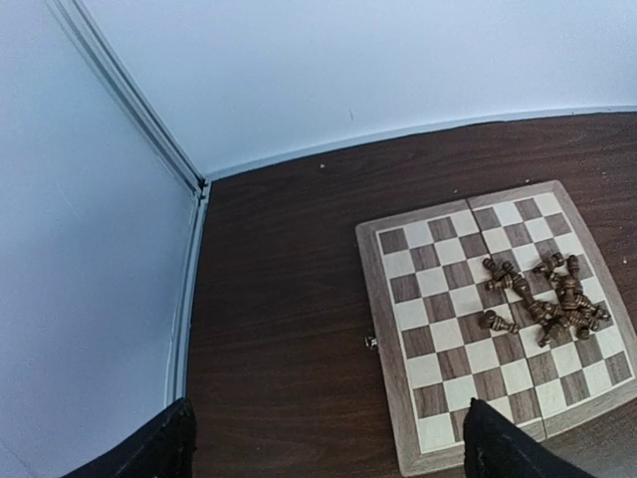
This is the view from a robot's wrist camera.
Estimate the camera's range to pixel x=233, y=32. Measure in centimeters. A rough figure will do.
37 cm

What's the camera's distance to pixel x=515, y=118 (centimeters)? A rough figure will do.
48 cm

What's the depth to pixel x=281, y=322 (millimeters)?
395 mm

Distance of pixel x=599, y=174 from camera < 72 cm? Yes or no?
Yes

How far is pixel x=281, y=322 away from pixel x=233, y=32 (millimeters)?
383 mm

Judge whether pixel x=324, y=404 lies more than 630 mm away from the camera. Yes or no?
No

